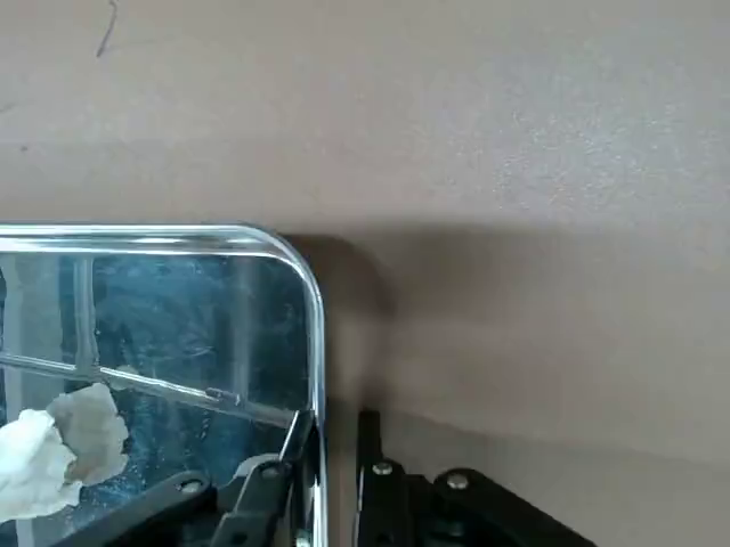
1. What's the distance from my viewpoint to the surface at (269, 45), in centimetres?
14.8 centimetres.
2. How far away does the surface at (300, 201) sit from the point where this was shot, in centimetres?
15.2 centimetres.
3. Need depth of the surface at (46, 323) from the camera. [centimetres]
17.7 centimetres.
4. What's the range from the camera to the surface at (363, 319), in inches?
6.0 inches.
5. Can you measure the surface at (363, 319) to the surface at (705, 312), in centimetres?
10.2 centimetres.
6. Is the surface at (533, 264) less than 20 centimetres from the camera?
Yes.
